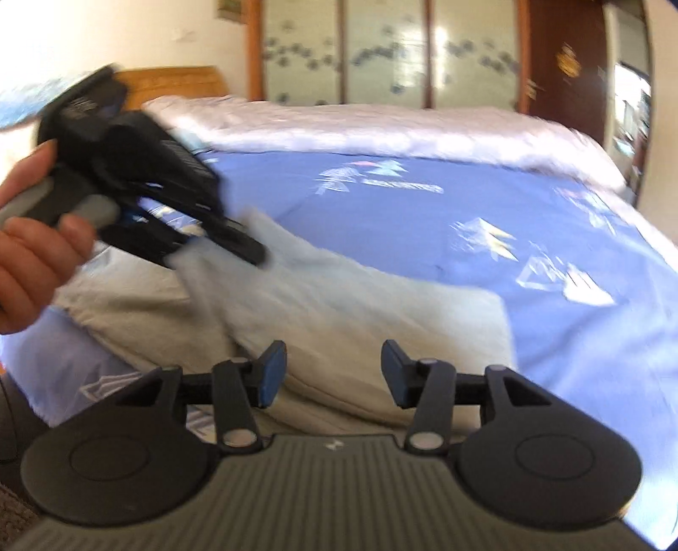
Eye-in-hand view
Is the spot at (212,129) nearer to the point the photo was taken from than the spot at (521,485)? Write 1 for yes and 0 for no.
0
Relative to the spot at (490,66), how far back does the spot at (302,90) sit? No need to be exact.
roughly 49 cm
does the camera sit more than 10 cm from the spot at (559,370)
Write 1 for yes and 0 for no.
1
Checking: how far is the spot at (451,135) from my camera right now? No need to be exact.
roughly 85 cm
what is distance of the spot at (568,113) to the camera
No need to be exact.
roughly 179 cm
The spot at (451,135) to the spot at (559,370), how far? No need to be exact.
roughly 82 cm
